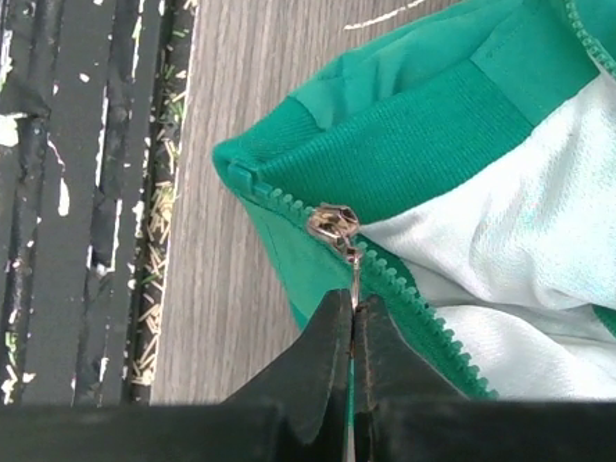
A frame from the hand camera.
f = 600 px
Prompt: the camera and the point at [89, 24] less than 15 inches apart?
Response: Yes

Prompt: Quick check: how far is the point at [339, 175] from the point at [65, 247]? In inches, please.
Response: 4.5 inches

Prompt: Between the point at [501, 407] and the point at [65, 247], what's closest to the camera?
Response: The point at [501, 407]

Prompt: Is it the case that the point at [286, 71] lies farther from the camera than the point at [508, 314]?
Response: Yes

